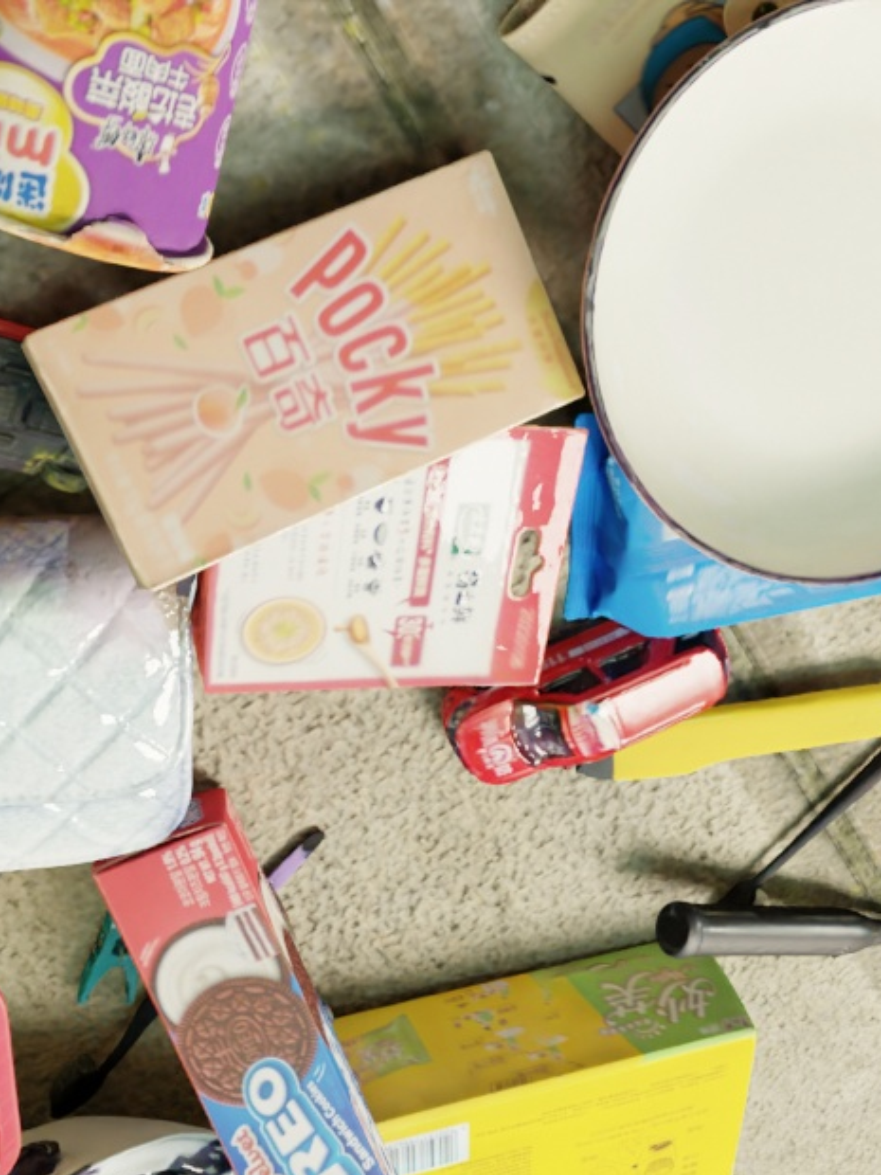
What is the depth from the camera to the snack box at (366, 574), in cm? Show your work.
Edge pixels: (198, 577), (566, 567)
Actual size parallel to the image plane ≈ 13.1 cm
Size in pixels = √((566 - 198)² + (577 - 567)²) = 368 px
Focal length ≈ 1740 px
Depth = focal length × actual size / size in pixels = 1740 × 13.1 / 368 = 61.9 cm
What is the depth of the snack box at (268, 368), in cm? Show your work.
Edge pixels: (80, 464), (540, 276)
Actual size parallel to the image plane ≈ 15.6 cm
Size in pixels = √((540 - 80)² + (464 - 276)²) = 497 px
Depth = focal length × actual size / size in pixels = 1740 × 15.6 / 497 = 54.6 cm
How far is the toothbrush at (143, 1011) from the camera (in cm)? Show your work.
Edge pixels: (312, 826), (49, 1117)
Actual size parallel to the image plane ≈ 17.1 cm
Size in pixels = √((312 - 49)² + (1117 - 826)²) = 392 px
Depth = focal length × actual size / size in pixels = 1740 × 17.1 / 392 = 75.9 cm
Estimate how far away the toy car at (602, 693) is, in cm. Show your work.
Edge pixels: (457, 756), (719, 632)
Actual size parallel to the image plane ≈ 11.7 cm
Size in pixels = √((719 - 457)² + (756 - 632)²) = 290 px
Depth = focal length × actual size / size in pixels = 1740 × 11.7 / 290 = 70.2 cm
